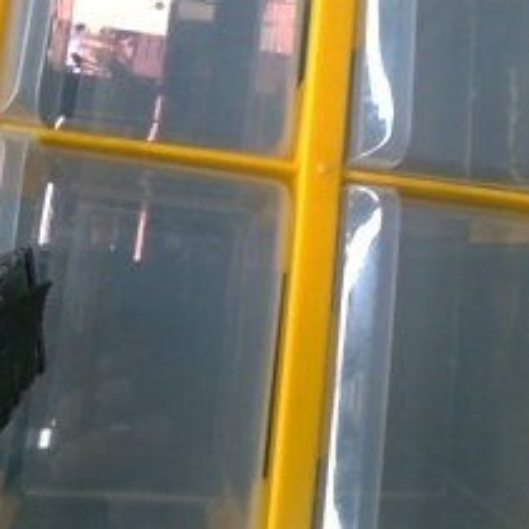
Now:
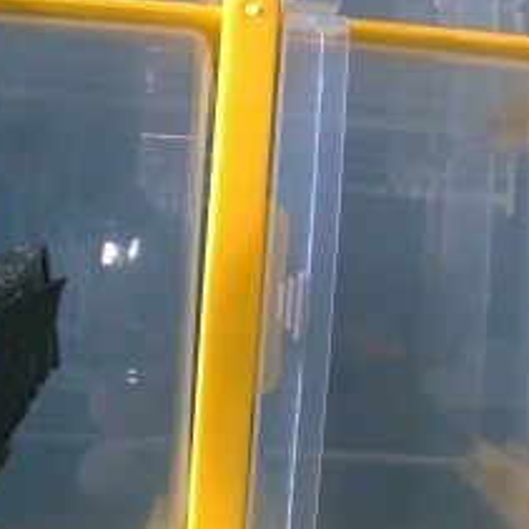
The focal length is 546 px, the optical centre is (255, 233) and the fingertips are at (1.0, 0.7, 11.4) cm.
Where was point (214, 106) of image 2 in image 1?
out of view
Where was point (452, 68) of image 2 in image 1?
[137, 171]
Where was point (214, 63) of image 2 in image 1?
out of view
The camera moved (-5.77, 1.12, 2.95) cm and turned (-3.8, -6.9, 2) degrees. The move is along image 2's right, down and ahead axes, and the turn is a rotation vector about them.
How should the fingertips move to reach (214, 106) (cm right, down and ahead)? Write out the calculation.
Match in image 1: out of view, so can't triangulate
Depth by eye ≈ 12.0 cm
Right of the camera = (x - centre x) * depth / focal length = (214 - 255) * 12.0 / 546 = -0.9 cm
Down from the camera = (y - centre y) * depth / focal length = (106 - 233) * 12.0 / 546 = -2.8 cm
Offset = (right, down, depth) - fingertips = (-0.9, -2.8, 12.0) - (1.0, 0.7, 11.4) = (-1.9, -3.5, 0.6) cm
Would the fingertips close on that exact spot? no
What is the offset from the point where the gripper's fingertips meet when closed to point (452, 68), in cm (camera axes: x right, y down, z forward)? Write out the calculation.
Match in image 1: (137, 171)
Lens distortion: small
Corrected for the turn = (137, 171) rotated by (3.8, 6.9, -2) degrees = (201, 138)
Disparity in x = 201 - 452 = -251 px
Pixels from centre = 201 - 255 = -54 px
Depth = (focal length * move right - pixels from centre * move ahead) / disparity = (546 * (-5.77) - (-54) * 2.95) / (-251) = (-3150.42 - (-159.3)) / (-251) = -2991.12 / (-251) = 11.9 cm
Right of the camera = (x - centre x) * depth / focal length = (452 - 255) * 11.9 / 546 = 4.3 cm
Down from the camera = (y - centre y) * depth / focal length = (68 - 233) * 11.9 / 546 = -3.6 cm
Offset = (right, down, depth) - fingertips = (4.3, -3.6, 11.9) - (1.0, 0.7, 11.4) = (3.3, -4.3, 0.5) cm
Would the fingertips close on that exact spot? no
